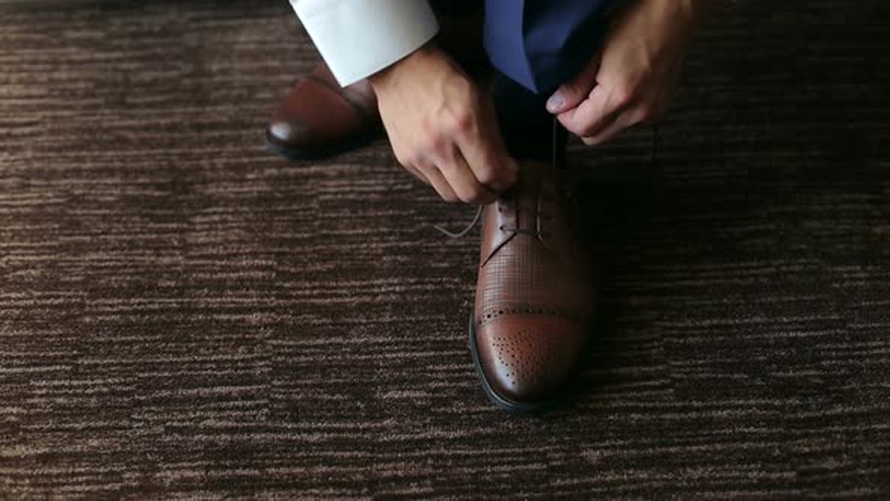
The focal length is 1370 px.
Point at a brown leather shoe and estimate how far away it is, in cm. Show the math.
Position in the image: (530, 295)
Edge pixels: (524, 409), (539, 162)
Size in pixels = sqrt((539 - 524)^2 + (409 - 162)^2) = 247 px
True size: about 20.0 cm
Distance = focal length * true size / size in pixels = 1370 * 20.0 / 247 = 110.9 cm
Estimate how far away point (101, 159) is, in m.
1.281
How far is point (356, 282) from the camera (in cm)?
117.6
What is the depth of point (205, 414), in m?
1.095
